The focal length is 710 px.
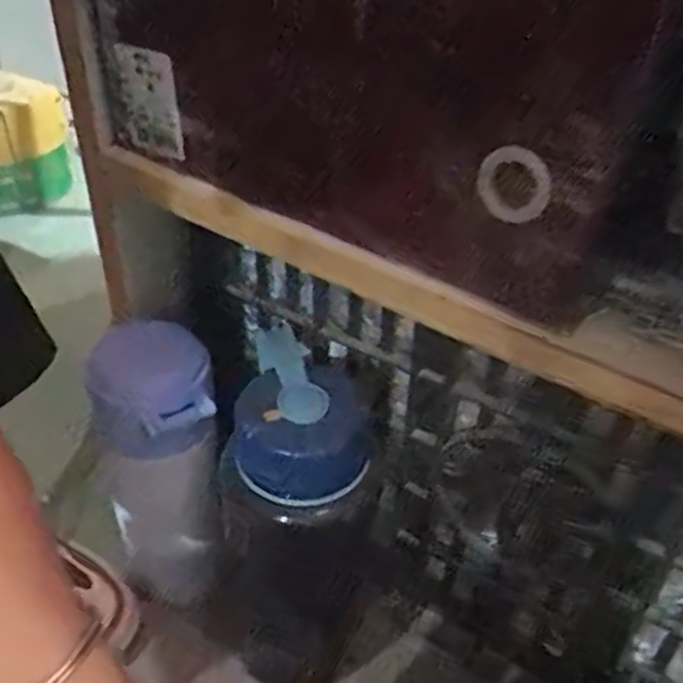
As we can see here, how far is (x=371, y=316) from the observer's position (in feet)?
1.28

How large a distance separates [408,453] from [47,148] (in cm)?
75.9

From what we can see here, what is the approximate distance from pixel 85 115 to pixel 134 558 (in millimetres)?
281

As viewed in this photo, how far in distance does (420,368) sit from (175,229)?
0.593ft

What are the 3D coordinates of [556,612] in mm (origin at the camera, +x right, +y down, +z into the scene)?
(132, 166, 433)

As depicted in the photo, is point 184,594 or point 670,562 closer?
point 670,562

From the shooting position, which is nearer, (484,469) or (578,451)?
(578,451)

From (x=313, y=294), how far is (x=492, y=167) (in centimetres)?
17.6

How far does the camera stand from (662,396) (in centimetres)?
24.9

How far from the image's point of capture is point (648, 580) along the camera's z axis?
0.38 m

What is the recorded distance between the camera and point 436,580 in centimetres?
47.6

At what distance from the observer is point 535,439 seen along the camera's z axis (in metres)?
0.37

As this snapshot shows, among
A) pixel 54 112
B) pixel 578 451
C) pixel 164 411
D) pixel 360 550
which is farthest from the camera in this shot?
pixel 54 112

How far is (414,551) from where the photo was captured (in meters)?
0.47

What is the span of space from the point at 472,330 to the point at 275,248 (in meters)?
0.10

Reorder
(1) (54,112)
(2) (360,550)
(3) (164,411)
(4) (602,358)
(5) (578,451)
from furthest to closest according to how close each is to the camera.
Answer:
(1) (54,112) > (2) (360,550) > (3) (164,411) > (5) (578,451) > (4) (602,358)

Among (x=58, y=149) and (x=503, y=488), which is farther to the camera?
(x=58, y=149)

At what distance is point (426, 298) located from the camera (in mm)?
284

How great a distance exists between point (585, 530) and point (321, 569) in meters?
0.20

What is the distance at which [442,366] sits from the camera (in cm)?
37.9

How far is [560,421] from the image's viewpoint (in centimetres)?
35.2

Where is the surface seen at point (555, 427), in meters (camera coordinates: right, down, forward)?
(0.108, 0.043, 0.355)

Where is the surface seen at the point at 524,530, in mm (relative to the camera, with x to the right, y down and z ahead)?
(108, 111, 416)
